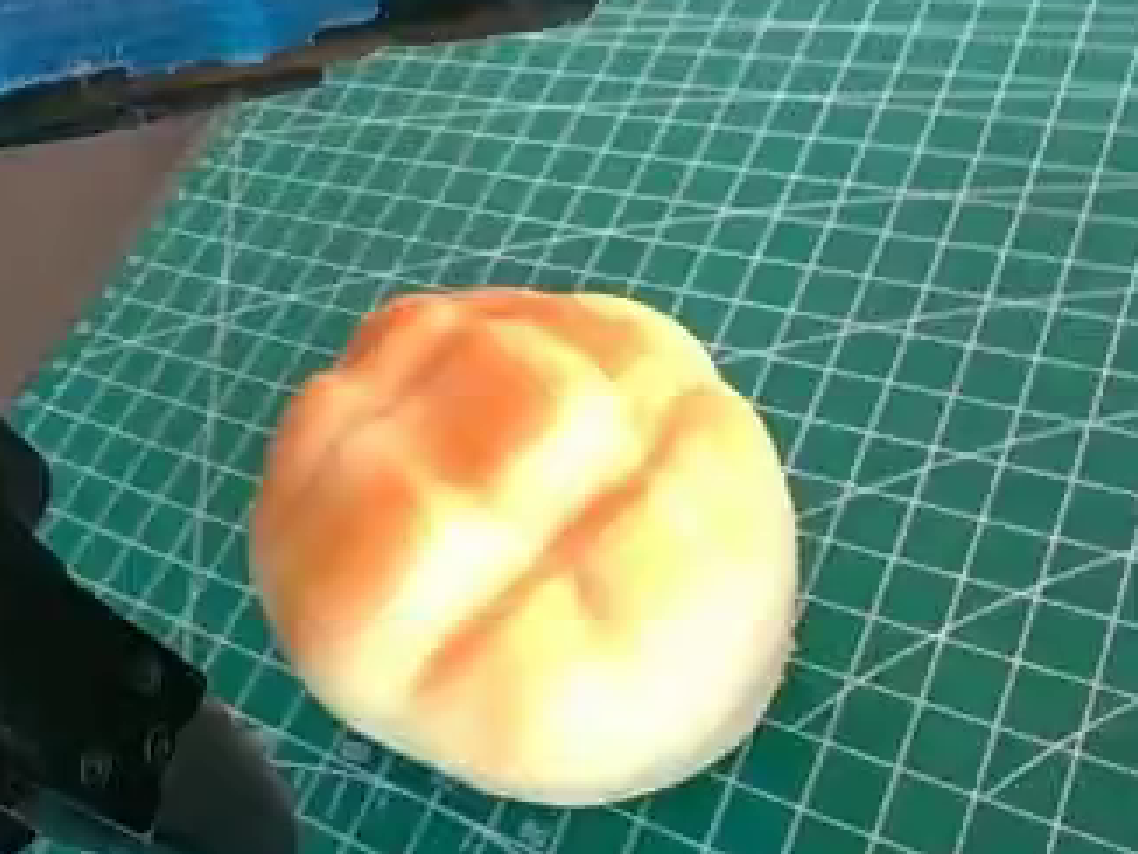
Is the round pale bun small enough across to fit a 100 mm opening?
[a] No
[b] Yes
b
